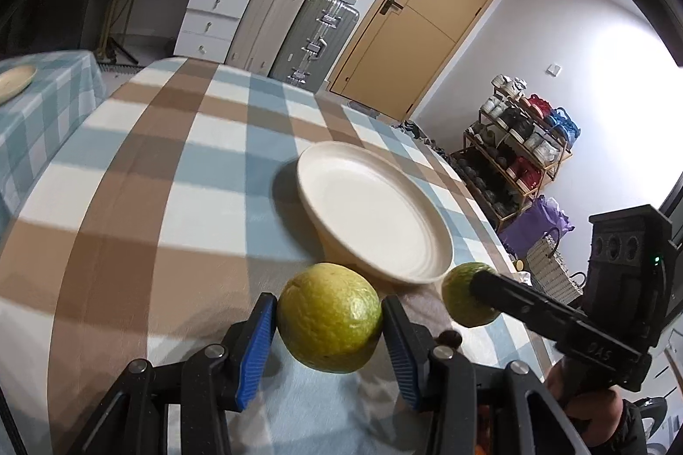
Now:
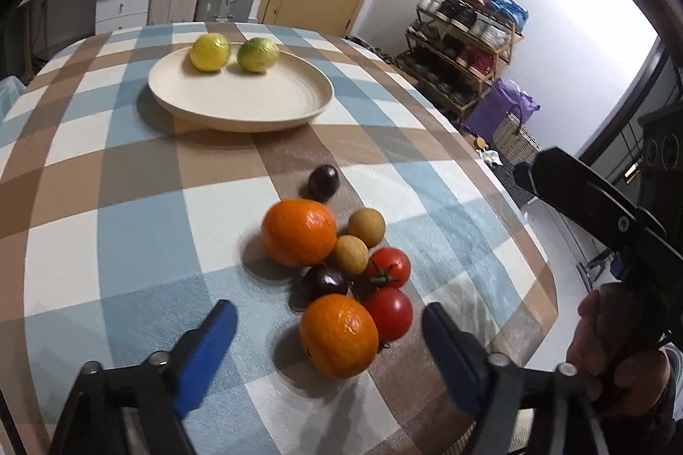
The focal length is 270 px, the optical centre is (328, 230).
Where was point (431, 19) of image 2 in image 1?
[490, 122]
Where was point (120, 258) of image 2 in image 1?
[291, 405]
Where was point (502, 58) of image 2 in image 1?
[548, 174]
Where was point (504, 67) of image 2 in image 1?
[548, 183]
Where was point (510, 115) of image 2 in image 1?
[548, 236]
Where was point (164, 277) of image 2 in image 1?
[337, 426]
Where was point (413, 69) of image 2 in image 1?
[463, 170]
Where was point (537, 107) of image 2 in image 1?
[571, 228]
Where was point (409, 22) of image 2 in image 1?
[469, 121]
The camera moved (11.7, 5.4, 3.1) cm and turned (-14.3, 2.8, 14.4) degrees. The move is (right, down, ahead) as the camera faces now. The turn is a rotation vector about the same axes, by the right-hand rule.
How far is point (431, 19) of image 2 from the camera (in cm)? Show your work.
Match in image 1: (490, 122)
Lens distortion: too large to triangulate
Depth by eye ≈ 132.8 cm
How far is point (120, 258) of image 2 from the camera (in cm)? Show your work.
Match in image 1: (291, 405)
Lens distortion: too large to triangulate
Depth by eye ≈ 12.4 cm
